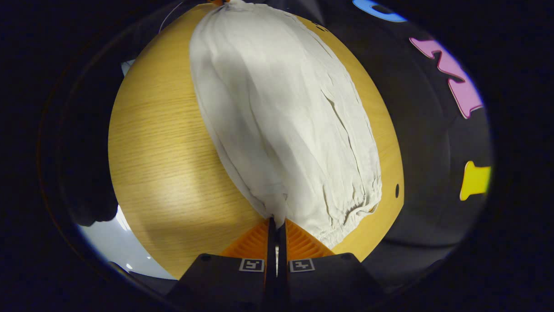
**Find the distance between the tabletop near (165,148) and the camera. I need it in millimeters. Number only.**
93

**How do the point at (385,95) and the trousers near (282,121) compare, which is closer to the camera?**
trousers near (282,121)

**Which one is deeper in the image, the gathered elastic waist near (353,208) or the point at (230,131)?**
gathered elastic waist near (353,208)

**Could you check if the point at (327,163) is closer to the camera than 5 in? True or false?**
false

